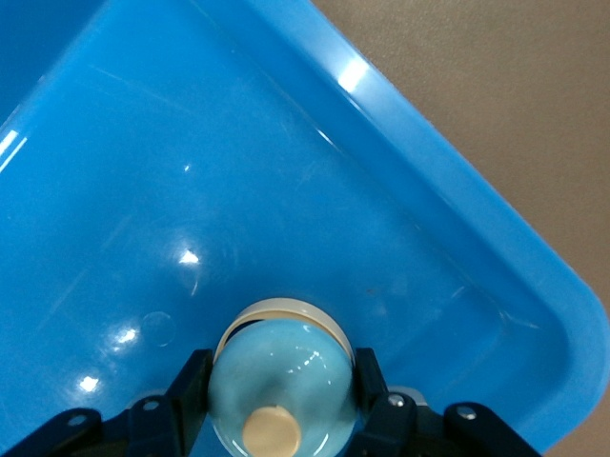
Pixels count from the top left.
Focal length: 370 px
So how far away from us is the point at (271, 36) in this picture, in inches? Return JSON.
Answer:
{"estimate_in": 5.0}
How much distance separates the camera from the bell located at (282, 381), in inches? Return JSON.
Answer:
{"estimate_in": 4.9}
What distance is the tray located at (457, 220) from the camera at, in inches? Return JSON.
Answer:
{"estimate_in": 5.1}
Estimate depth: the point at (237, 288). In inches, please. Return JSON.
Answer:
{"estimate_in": 6.4}
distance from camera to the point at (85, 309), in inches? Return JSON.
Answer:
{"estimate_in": 6.6}
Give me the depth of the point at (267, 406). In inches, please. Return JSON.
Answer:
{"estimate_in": 4.7}
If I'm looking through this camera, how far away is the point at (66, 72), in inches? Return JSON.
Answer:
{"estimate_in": 6.1}
